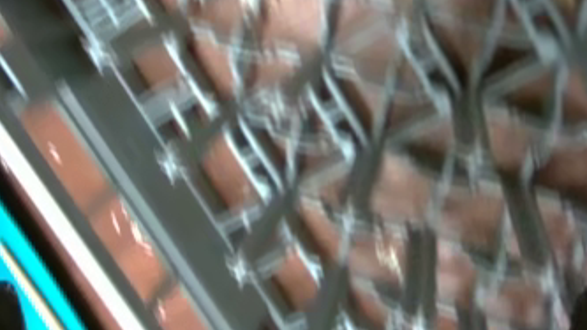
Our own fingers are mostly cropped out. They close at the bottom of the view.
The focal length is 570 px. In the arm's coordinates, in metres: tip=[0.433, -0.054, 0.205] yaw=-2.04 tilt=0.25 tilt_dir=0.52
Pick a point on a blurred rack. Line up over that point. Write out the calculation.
Blurred rack: at (443, 55)
Going straight down, the gripper lands at: (381, 64)
Gap right in the picture ≈ 0.028 m
Gap up in the picture ≈ 0.006 m
Picture right, in the arm's axes = (cos(yaw), sin(yaw)) = (cos(-2.04), sin(-2.04)) = (-0.452, -0.892)
Picture up, in the arm's axes = (-sin(yaw), cos(yaw)) = (0.892, -0.452)
Move = gap right × picture right + gap up × picture up = 0.028 × (-0.452, -0.892) + 0.006 × (0.892, -0.452) = (-0.007, -0.028) m
Goal = tip + move = (0.433, -0.054) + (-0.007, -0.028) = (0.426, -0.082) m
Distance to move = √((-0.007)² + (-0.028)²) = 0.029 m
Lined up before the move (within 0.02 m)? 0.029 ≥ 0.02, so no
